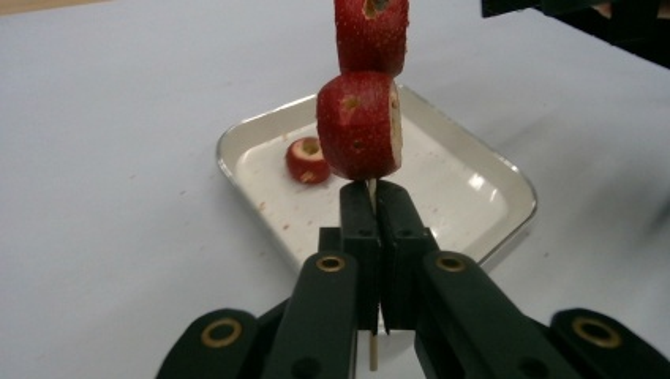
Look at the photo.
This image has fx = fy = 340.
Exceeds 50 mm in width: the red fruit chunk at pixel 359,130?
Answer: no
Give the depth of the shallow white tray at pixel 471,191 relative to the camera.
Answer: 21.9 cm
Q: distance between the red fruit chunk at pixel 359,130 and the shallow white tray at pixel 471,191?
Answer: 16.0 cm
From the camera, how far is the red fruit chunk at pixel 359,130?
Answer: 8.2 cm
